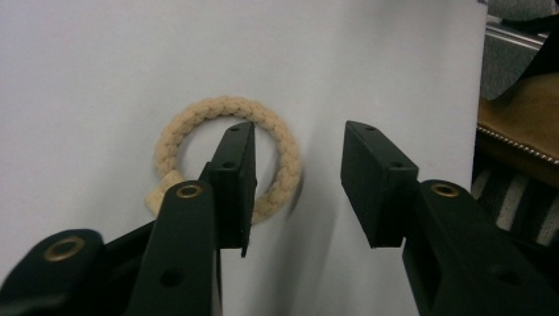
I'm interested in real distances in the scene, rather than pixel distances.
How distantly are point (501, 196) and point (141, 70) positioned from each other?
0.210 m

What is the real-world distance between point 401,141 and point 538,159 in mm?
83

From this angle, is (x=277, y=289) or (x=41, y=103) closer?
(x=277, y=289)

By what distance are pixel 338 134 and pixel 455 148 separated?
0.054 metres

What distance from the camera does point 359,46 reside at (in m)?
0.148

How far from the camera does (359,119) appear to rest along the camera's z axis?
5.23 inches

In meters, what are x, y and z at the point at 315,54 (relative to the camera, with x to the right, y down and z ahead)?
(0.018, -0.053, 0.145)

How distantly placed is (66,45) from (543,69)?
1.284 feet

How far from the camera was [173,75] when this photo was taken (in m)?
0.136

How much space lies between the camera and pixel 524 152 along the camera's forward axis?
154 millimetres

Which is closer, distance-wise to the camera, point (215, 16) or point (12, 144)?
point (12, 144)

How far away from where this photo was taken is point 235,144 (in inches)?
3.42

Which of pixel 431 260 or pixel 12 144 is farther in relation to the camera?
pixel 12 144

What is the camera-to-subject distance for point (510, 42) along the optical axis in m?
1.012

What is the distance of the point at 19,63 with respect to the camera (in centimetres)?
13.5

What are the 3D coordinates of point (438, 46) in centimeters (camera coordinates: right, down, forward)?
(8.4, -5.9, 15.1)

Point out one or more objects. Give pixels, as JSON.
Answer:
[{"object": "rope ring", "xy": [286, 161]}]

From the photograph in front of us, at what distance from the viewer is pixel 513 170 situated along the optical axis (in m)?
0.179
